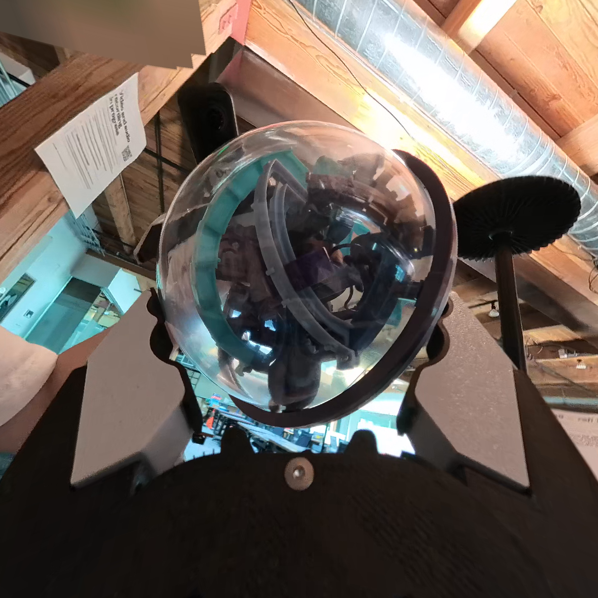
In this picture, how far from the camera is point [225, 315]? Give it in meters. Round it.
The camera is 0.10 m from point [225, 315].
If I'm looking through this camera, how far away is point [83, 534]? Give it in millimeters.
Close to 45 mm.
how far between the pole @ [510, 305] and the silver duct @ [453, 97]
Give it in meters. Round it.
Approximately 1.12 m.
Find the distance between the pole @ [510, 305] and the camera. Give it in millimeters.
It's 780 mm away.
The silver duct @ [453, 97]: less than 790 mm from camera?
Nope
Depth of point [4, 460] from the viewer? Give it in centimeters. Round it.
25 cm, roughly.
